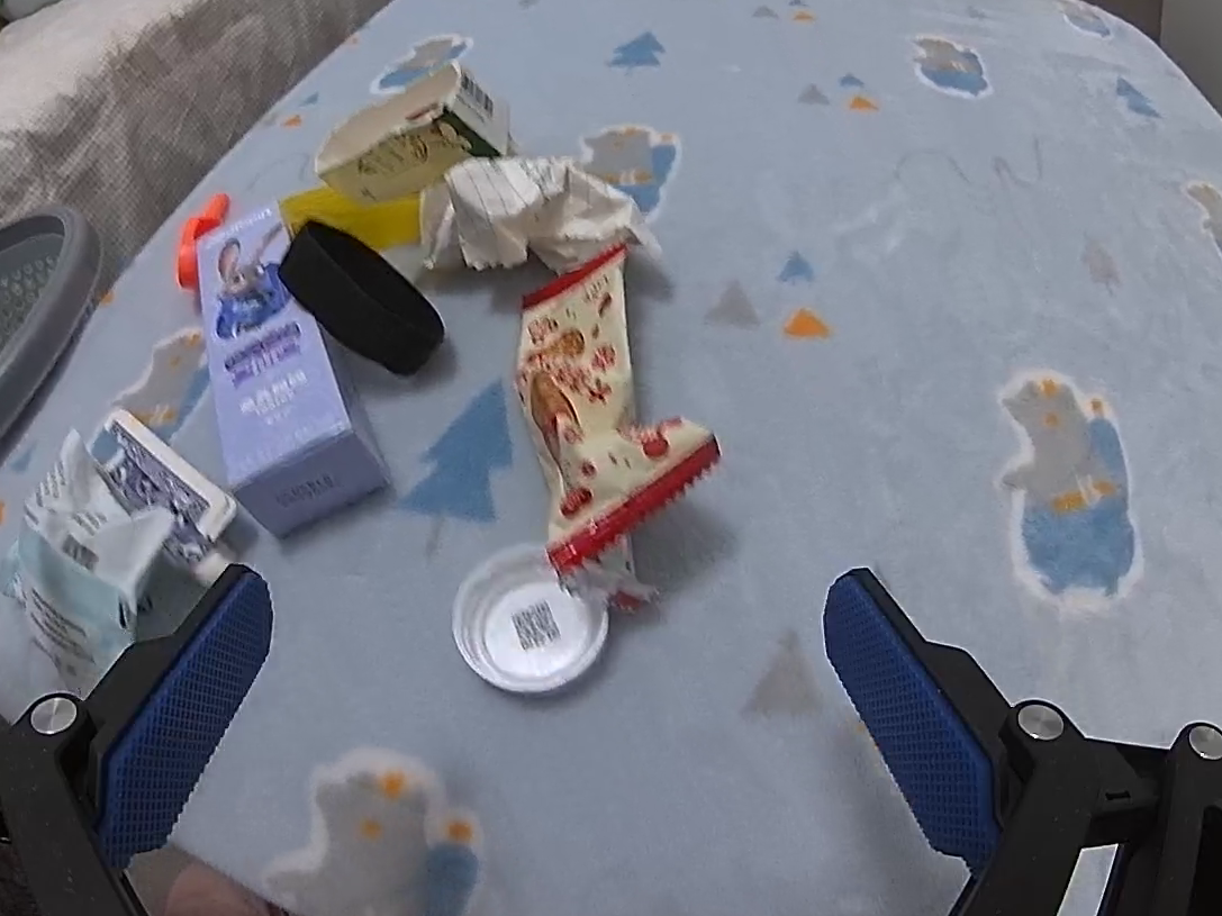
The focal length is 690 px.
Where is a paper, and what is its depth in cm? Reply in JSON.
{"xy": [489, 212], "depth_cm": 22.7}
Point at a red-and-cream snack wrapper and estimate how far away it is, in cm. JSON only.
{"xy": [614, 471], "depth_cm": 15.6}
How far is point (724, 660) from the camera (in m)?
0.16
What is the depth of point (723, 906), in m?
0.12
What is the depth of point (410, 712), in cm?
16.7
